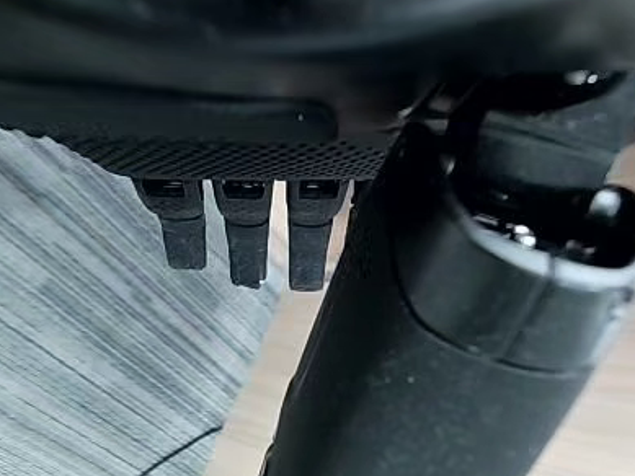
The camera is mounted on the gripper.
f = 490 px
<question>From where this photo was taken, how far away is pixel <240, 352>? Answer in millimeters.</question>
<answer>In camera coordinates, pixel <240, 352> has a depth of 712 mm.</answer>
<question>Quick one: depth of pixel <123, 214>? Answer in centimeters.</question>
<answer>The estimated depth of pixel <123, 214> from the camera is 66.7 cm.</answer>
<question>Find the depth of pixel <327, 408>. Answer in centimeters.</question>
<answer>Pixel <327, 408> sits 5.9 cm from the camera.</answer>
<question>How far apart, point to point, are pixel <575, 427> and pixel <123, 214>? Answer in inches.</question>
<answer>Going straight from pixel <575, 427> to pixel <123, 214> covers 22.6 in.</answer>
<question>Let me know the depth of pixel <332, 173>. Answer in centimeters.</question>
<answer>The camera is separated from pixel <332, 173> by 9.5 cm.</answer>
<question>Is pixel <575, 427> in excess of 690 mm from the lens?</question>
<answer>No</answer>
